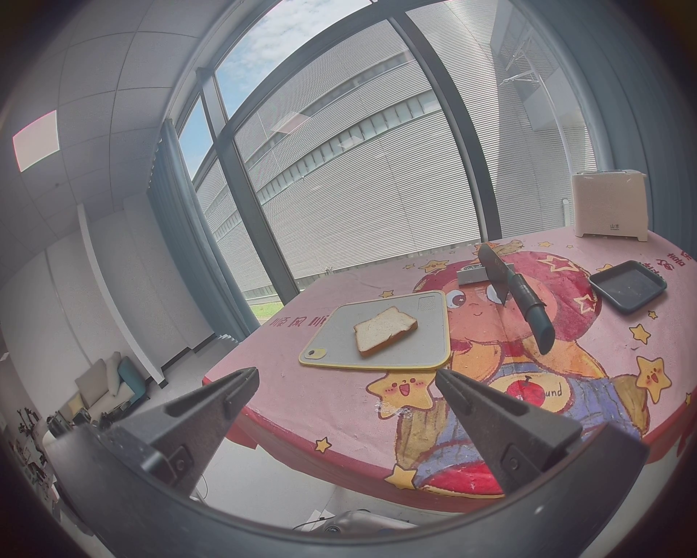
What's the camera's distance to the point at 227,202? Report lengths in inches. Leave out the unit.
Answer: 54.1
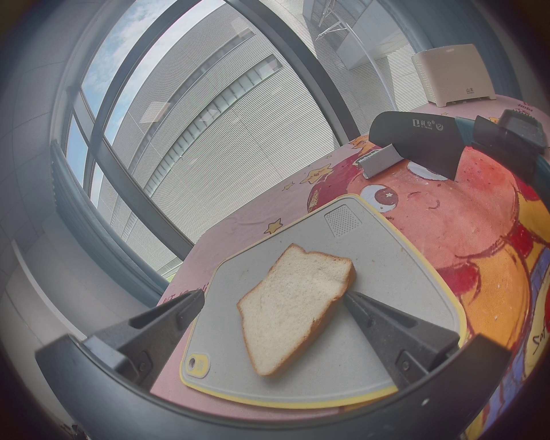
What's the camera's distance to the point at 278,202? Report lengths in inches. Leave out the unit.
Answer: 12.5
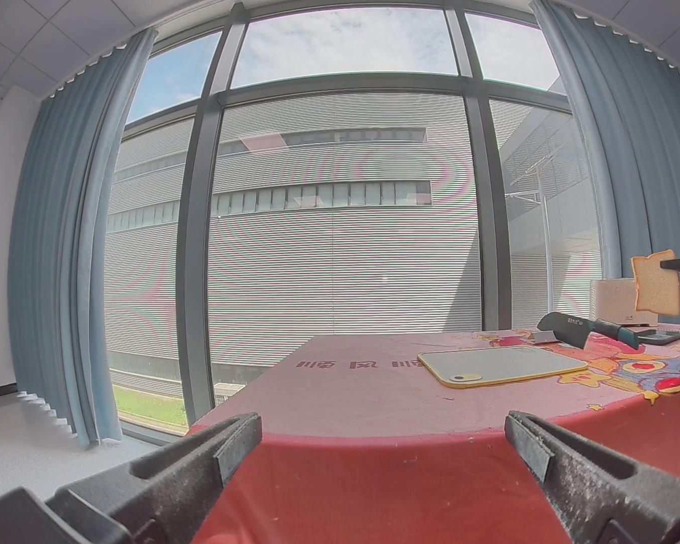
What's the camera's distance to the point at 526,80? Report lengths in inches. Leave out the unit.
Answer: 41.6
